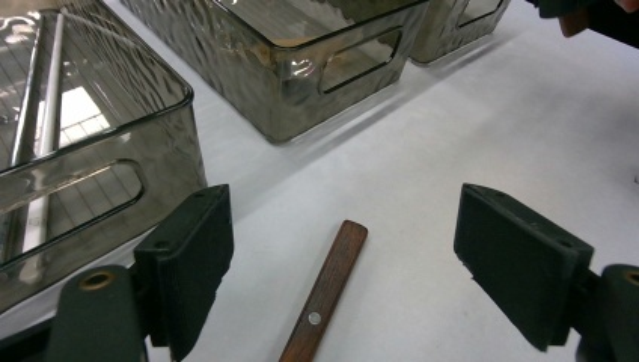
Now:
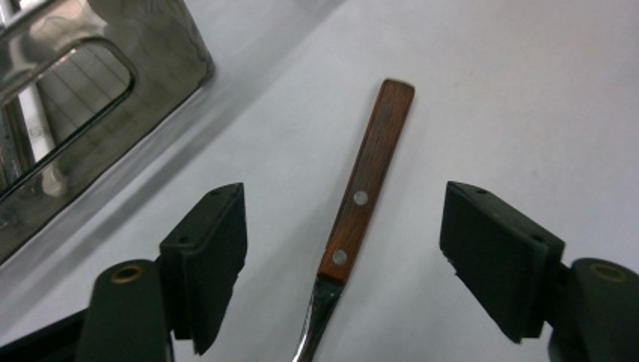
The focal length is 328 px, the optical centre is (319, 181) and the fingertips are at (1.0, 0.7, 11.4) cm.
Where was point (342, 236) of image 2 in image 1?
[294, 354]
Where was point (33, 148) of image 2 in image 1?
[26, 236]
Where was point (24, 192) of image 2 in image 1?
[1, 277]
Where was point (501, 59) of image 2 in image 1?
[436, 216]
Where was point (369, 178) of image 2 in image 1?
[324, 301]
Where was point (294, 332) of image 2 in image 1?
out of view
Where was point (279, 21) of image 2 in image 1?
[266, 164]
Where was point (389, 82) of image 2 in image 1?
[348, 222]
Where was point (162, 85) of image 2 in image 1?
[160, 199]
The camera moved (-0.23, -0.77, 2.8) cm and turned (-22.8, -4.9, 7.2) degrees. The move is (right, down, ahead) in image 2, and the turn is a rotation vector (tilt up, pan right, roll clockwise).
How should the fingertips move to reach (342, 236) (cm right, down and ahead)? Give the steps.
Match in image 1: (294, 354)
Lens distortion: small
With the camera's turn undone = (294, 354) rotated by (22.8, 4.9, -7.2) degrees = (335, 210)
Disparity in y = 210 - 236 = -26 px
Pixels from centre = 210 - 181 = 29 px
Depth = (focal length * move down - pixels from centre * move ahead) / disparity = (328 * (-0.77) - 29 * 2.8) / (-26) = (-252.56 - 81.2) / (-26) = -333.76 / (-26) = 12.8 cm
Right of the camera = (x - centre x) * depth / focal length = (342 - 319) * 12.8 / 328 = 0.9 cm
Down from the camera = (y - centre y) * depth / focal length = (236 - 181) * 12.8 / 328 = 2.1 cm
Offset = (right, down, depth) - fingertips = (0.9, 2.1, 12.8) - (1.0, 0.7, 11.4) = (-0.1, 1.4, 1.4) cm
Would closing now pinch that exact spot? maybe
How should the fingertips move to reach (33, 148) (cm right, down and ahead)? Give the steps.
Match in image 1: (26, 236)
Lens distortion: small
With the camera's turn undone = (26, 236) rotated by (22.8, 4.9, -7.2) degrees = (75, 137)
Disparity in x = 75 - 33 = 42 px
Pixels from centre = 75 - 319 = -244 px
Depth = (focal length * move right - pixels from centre * move ahead) / disparity = (328 * (-0.23) - (-244) * 2.8) / 42 = (-75.44 - (-683.2)) / 42 = 607.76 / 42 = 14.5 cm
Right of the camera ~ -12.8 cm
Down from the camera ~ -1.5 cm
Offset = (right, down, depth) - fingertips = (-12.8, -1.5, 14.5) - (1.0, 0.7, 11.4) = (-13.8, -2.2, 3.1) cm
Would closing now pinch that exact spot? no
